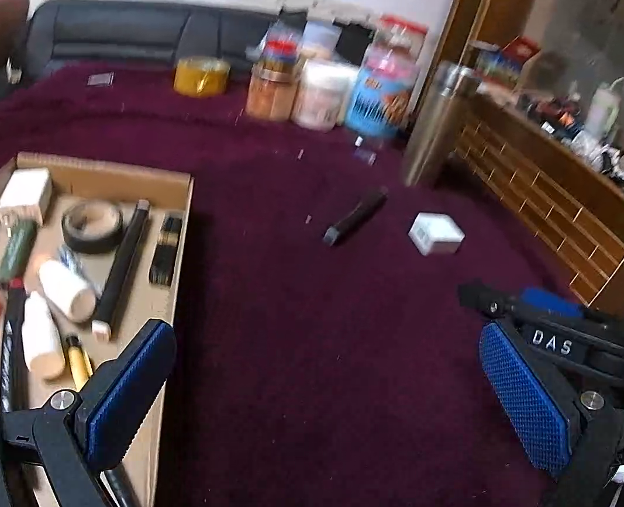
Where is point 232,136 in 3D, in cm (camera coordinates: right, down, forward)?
(-11.7, -16.8, 49.2)

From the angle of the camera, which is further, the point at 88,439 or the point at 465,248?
the point at 465,248

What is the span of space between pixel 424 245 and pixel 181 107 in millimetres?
429

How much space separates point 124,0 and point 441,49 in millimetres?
1539

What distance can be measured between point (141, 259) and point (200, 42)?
1378mm

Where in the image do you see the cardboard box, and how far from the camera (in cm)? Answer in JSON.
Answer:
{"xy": [180, 234], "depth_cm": 26.8}

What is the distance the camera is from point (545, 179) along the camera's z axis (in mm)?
926

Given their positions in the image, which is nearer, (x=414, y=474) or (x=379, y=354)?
(x=414, y=474)

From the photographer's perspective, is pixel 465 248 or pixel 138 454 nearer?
pixel 138 454

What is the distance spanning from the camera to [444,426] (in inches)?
8.85

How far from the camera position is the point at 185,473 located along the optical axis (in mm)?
162

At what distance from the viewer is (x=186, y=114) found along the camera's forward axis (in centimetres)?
50.5

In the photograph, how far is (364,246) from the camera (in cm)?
37.0

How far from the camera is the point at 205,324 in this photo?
0.804 feet

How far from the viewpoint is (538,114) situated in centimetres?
101.7

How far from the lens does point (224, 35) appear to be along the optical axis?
4.233ft

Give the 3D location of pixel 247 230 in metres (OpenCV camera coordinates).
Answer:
(-0.062, -0.022, 0.340)

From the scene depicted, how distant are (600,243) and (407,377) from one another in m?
0.90
